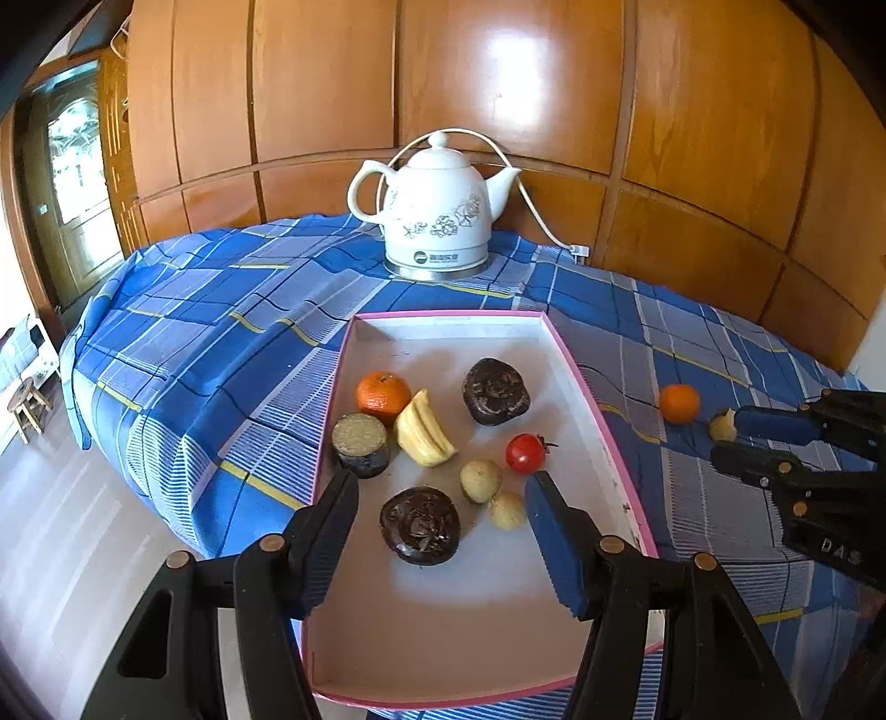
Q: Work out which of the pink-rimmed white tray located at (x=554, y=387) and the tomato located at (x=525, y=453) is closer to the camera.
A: the tomato
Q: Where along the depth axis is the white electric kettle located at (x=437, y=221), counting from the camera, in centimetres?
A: 38.1cm
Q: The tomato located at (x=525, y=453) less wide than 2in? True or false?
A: true
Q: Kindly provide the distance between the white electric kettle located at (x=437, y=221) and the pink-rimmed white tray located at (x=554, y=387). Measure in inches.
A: 9.7in
